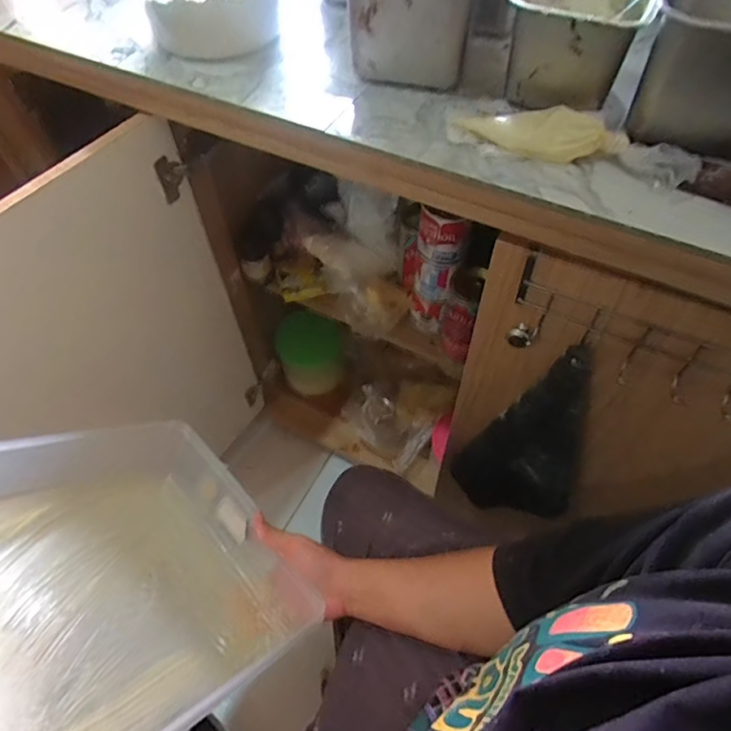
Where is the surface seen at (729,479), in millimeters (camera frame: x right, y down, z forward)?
(370, 116, 520)

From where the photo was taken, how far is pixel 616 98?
501mm

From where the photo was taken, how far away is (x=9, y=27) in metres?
0.62

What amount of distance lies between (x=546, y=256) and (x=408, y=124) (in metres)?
0.18

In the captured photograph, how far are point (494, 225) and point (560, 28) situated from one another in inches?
6.40

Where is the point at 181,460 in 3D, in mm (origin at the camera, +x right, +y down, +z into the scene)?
(-214, 110, 596)

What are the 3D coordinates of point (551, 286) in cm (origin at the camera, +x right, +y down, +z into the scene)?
(17.7, -7.5, 48.7)

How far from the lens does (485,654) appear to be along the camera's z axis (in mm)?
427

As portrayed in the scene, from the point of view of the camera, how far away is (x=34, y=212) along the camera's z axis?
2.260 feet

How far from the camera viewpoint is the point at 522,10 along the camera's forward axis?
43.5cm

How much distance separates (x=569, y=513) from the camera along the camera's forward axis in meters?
0.71

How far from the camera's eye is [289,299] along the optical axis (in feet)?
2.83

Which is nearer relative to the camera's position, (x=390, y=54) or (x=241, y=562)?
(x=390, y=54)

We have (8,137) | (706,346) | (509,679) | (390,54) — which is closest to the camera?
(509,679)

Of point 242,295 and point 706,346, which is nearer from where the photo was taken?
point 706,346

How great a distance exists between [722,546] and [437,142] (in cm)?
38.7

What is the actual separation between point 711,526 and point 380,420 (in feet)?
2.72

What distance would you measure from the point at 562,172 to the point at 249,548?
1.587 ft

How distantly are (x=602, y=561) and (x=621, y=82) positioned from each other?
1.451 ft

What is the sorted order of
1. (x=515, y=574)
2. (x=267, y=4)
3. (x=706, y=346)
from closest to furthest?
(x=515, y=574) → (x=706, y=346) → (x=267, y=4)

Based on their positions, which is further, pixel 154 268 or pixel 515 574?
pixel 154 268

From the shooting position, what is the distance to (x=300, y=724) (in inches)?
35.97

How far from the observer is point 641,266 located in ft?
1.39
